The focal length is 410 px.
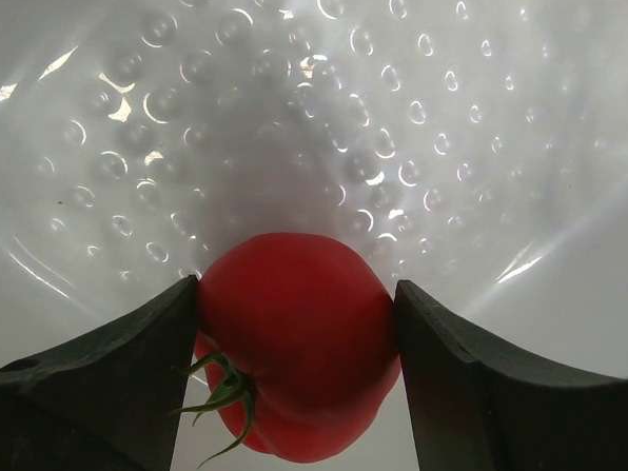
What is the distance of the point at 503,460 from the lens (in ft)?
0.222

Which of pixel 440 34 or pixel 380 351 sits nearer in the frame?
pixel 380 351

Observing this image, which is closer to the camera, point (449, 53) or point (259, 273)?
point (259, 273)

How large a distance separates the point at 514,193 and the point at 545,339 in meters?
0.095

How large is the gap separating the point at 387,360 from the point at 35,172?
14.9 cm

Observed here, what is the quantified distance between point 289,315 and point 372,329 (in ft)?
0.092

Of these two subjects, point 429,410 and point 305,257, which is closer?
point 429,410

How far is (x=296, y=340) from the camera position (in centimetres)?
12.0

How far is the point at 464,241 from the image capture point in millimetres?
193

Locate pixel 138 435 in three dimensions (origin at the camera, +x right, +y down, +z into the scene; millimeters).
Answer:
(-41, 46, 95)

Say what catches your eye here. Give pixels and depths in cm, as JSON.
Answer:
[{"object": "red tomato", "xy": [293, 349], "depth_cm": 12.0}]

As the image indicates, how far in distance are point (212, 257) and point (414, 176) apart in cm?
9.5

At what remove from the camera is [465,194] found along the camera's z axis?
0.184 meters

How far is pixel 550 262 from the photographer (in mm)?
207

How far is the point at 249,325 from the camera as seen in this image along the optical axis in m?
0.122

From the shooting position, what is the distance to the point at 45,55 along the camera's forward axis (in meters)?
0.144

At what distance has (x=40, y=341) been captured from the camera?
182 mm

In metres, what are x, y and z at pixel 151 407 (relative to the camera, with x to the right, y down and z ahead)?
(-0.040, 0.042, 0.101)
